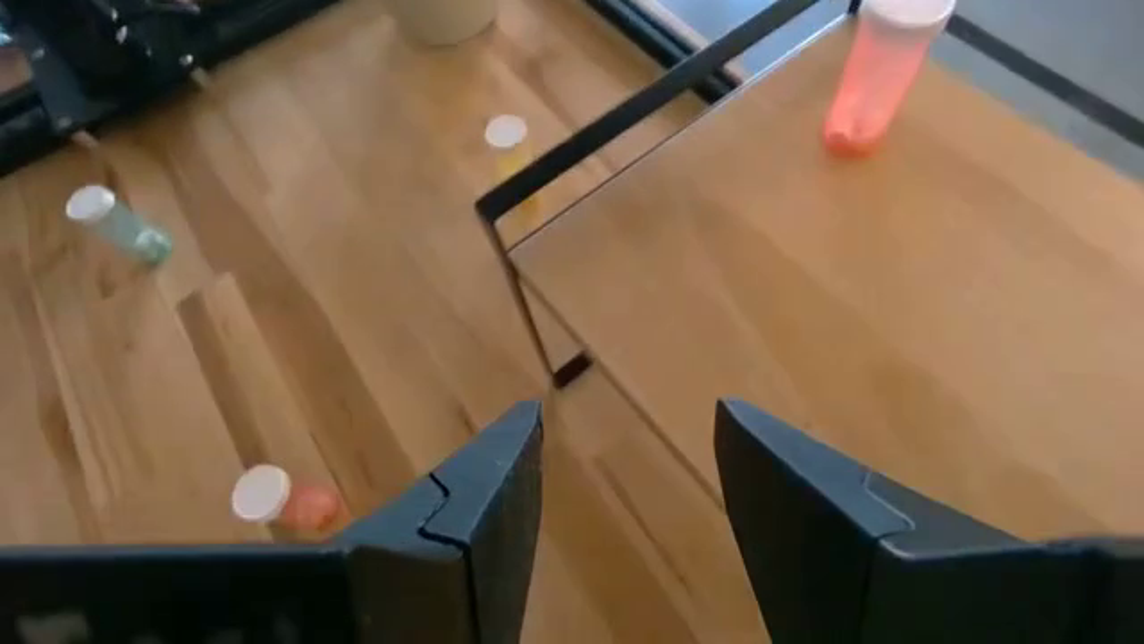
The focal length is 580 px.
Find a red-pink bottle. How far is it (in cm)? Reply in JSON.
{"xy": [883, 61], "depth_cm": 19.1}
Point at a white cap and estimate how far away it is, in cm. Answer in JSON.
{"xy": [260, 494], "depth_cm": 28.3}
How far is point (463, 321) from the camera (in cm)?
38.4
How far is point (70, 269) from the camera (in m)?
0.433
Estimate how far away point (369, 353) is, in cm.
38.0
